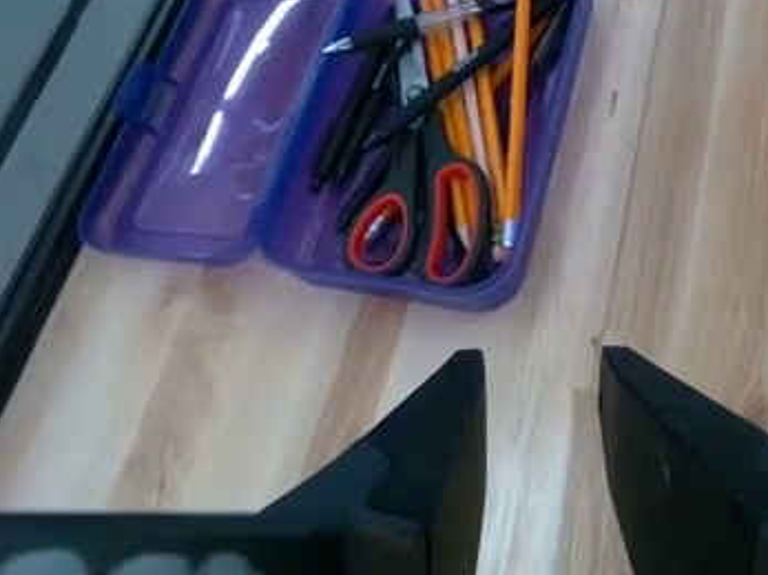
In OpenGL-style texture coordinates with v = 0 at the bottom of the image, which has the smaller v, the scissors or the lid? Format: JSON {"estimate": "the scissors"}
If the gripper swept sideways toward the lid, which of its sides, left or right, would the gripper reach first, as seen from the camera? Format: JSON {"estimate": "right"}
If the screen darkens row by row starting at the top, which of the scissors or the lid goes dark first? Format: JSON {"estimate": "the lid"}
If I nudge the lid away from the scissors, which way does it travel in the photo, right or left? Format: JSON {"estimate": "left"}
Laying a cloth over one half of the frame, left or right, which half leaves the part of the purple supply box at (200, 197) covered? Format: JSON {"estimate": "left"}
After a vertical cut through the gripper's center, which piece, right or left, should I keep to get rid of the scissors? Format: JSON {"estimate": "right"}
